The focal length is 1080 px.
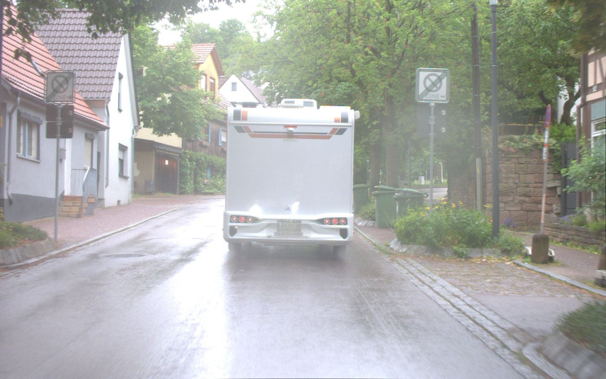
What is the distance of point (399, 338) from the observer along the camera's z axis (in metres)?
10.1

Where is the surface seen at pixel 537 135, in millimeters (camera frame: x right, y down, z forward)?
(7397, -1563, 33867)

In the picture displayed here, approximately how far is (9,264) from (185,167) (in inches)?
1802

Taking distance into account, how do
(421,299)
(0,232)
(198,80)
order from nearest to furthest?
(421,299), (0,232), (198,80)

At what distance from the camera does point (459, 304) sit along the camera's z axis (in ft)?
41.8

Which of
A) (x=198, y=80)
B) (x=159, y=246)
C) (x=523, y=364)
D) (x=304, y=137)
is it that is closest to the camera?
(x=523, y=364)

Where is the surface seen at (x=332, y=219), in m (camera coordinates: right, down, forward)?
(0.53, 0.57, 18.10)

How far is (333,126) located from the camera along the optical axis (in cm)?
1818

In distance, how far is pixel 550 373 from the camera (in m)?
8.25

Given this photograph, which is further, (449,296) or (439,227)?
(439,227)

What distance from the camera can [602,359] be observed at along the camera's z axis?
7.81 metres

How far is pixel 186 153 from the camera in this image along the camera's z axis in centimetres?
6194

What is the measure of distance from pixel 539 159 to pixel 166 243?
11863 millimetres

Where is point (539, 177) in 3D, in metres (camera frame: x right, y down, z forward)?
(6.47, -0.22, 29.34)

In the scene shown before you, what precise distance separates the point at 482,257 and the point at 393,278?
3.81m

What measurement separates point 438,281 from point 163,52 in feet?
129

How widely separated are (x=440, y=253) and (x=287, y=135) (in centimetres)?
371

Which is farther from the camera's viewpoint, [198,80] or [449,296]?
[198,80]

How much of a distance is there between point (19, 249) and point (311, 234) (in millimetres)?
4731

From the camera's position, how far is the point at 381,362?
8759mm

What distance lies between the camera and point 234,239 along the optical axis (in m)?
18.1

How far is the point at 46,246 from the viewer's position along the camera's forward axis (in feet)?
61.4

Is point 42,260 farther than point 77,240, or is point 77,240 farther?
point 77,240
